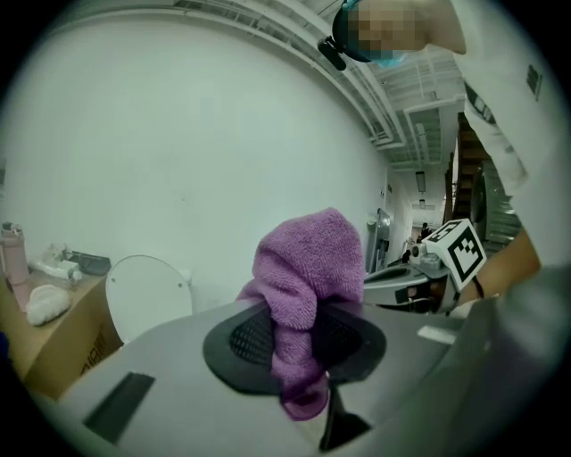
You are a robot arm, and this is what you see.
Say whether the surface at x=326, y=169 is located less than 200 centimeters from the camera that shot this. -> yes
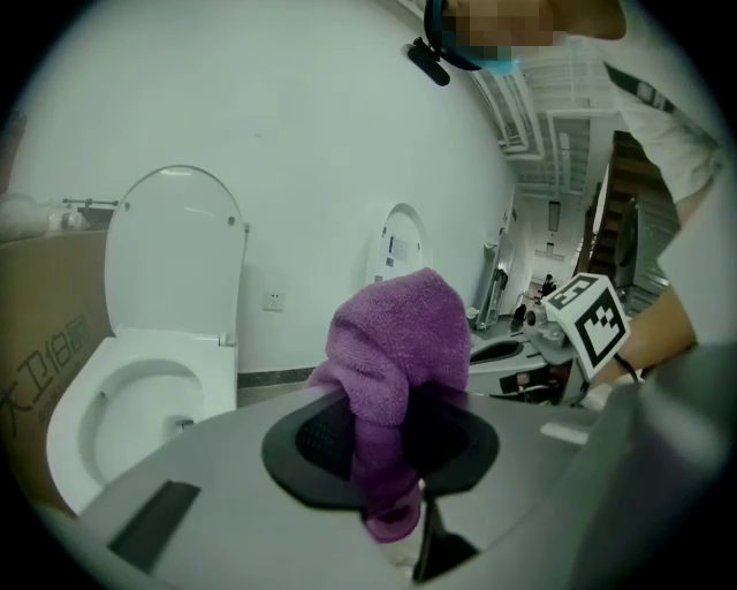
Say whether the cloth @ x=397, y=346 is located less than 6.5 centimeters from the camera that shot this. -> no
